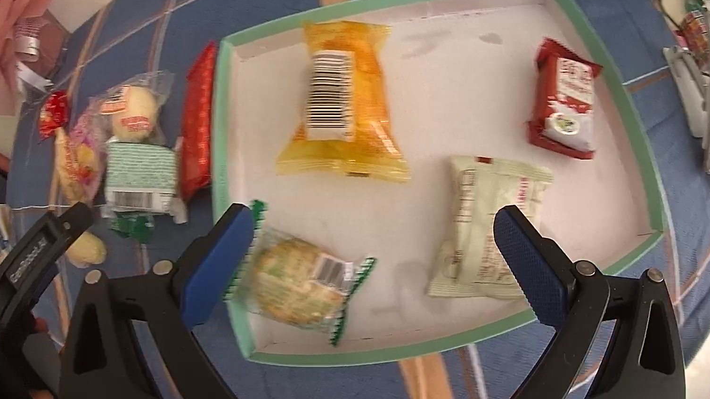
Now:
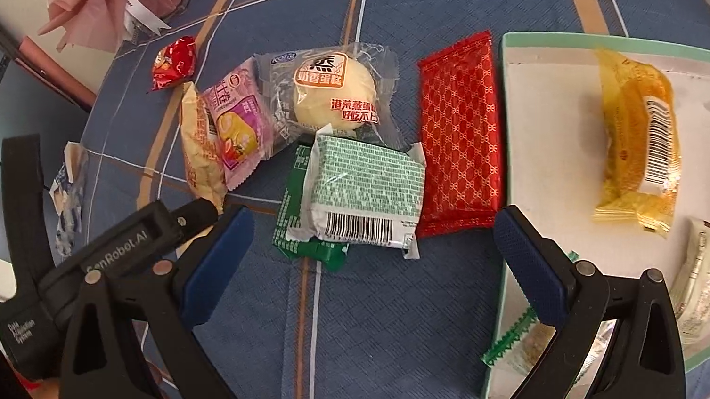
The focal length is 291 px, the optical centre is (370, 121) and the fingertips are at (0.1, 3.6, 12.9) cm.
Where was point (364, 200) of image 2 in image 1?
[134, 181]
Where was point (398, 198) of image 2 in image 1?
[155, 177]
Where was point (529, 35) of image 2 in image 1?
[248, 31]
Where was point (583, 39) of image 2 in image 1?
[294, 19]
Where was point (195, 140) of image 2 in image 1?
[64, 169]
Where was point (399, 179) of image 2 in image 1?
[156, 164]
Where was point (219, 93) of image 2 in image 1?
[76, 131]
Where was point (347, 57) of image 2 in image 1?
[131, 86]
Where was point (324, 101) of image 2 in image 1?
[117, 121]
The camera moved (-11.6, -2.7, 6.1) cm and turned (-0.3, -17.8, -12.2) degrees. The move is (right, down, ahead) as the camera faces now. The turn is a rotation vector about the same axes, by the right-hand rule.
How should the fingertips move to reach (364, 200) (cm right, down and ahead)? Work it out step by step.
Match in image 1: (134, 181)
Lens distortion: too large to triangulate
Estimated depth ≈ 13.5 cm
Right of the camera = (x - centre x) × depth / focal length = (364 - 370) × 13.5 / 291 = -0.3 cm
Down from the camera = (y - centre y) × depth / focal length = (200 - 121) × 13.5 / 291 = 3.7 cm
From the fingertips = (right, down, depth) - fingertips = (-0.3, 3.7, 13.5) - (0.1, 3.6, 12.9) = (-0.4, 0.1, 0.6) cm
Would closing now pinch that exact spot? maybe
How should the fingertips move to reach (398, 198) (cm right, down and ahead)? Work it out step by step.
Match in image 1: (155, 177)
Lens distortion: too large to triangulate
Estimated depth ≈ 14.1 cm
Right of the camera ≈ 1.4 cm
Down from the camera ≈ 3.9 cm
From the fingertips = (right, down, depth) - fingertips = (1.4, 3.9, 14.1) - (0.1, 3.6, 12.9) = (1.3, 0.3, 1.2) cm
Would closing now pinch that exact spot? maybe
